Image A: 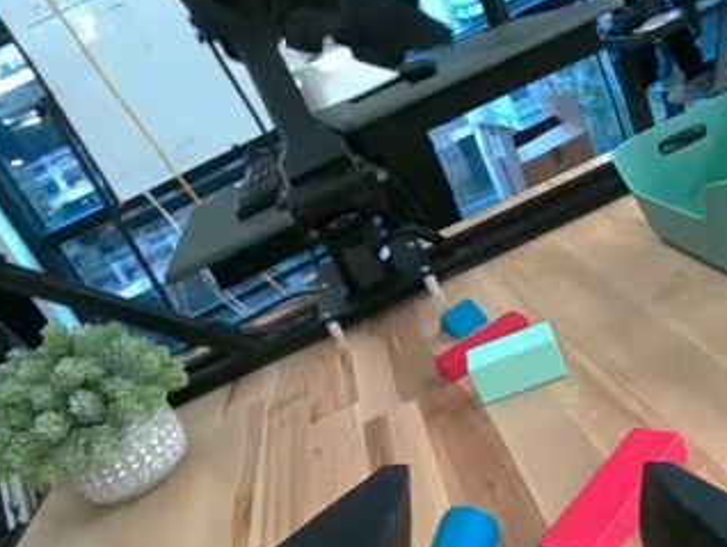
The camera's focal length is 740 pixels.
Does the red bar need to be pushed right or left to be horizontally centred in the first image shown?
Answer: Left.
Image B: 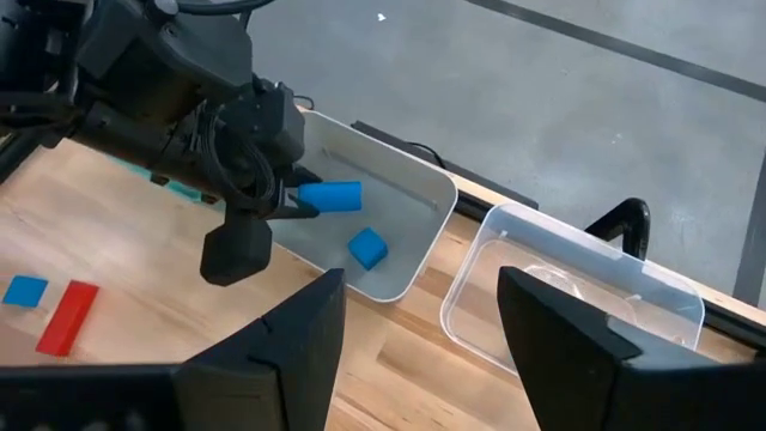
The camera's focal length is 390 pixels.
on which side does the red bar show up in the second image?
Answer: Left.
